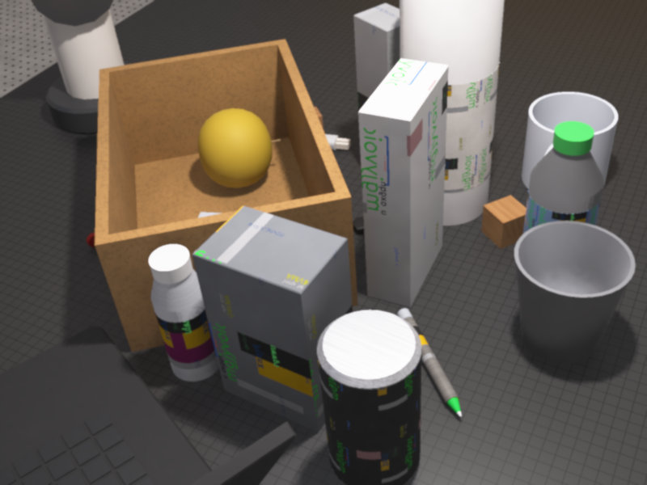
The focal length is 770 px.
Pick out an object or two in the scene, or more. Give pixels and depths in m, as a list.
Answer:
- can (371, 397): 0.465 m
- box (403, 178): 0.587 m

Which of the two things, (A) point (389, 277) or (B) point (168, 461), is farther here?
(A) point (389, 277)

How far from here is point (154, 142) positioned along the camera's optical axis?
2.837 ft

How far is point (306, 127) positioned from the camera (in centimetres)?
71.2

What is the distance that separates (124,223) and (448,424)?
1.105 ft

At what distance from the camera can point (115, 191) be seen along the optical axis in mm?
674

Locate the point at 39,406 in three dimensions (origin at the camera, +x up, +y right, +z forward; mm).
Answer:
(-129, -224, 604)

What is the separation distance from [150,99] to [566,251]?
0.466m

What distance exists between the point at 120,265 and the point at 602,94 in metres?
0.626

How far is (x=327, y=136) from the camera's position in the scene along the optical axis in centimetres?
87.4

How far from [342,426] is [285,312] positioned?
82mm

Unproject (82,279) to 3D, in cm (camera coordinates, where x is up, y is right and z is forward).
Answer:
(-3.5, -23.1, 73.6)

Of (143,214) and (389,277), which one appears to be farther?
(143,214)

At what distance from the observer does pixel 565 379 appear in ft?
1.973

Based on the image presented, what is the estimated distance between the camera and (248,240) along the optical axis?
53.0cm

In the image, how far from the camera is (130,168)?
2.715 feet

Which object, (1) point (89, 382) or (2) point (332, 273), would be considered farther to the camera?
(1) point (89, 382)

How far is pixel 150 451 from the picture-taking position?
1.850ft
